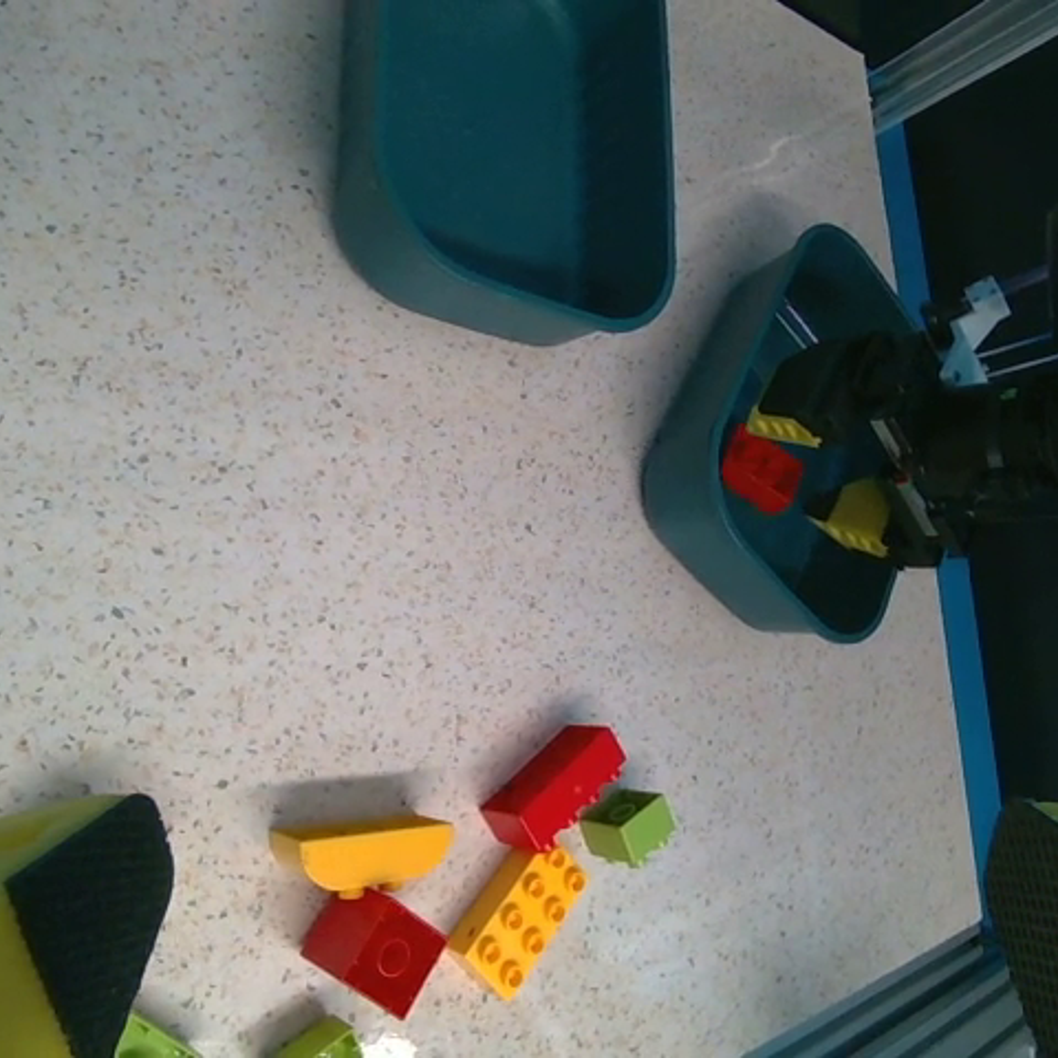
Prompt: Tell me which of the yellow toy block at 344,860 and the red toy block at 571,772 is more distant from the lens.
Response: I think the red toy block.

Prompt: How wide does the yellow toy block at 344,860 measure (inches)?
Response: roughly 0.9 in

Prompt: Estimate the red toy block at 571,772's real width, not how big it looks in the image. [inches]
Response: Maybe 1.3 in.

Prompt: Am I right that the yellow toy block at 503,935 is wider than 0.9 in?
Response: Yes

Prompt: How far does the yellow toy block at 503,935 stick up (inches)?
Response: Its top is 0.9 in up.

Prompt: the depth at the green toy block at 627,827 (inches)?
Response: About 15.6 in from the camera.

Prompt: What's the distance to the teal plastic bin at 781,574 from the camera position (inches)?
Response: Roughly 21.3 in.

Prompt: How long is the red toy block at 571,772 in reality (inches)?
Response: It's 2.7 in long.

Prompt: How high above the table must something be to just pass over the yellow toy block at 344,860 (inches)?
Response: Its top is 1.3 in up.

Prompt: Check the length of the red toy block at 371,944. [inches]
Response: Maybe 1.9 in.

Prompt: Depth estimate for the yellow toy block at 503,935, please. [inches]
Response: Somewhere near 14.3 in.

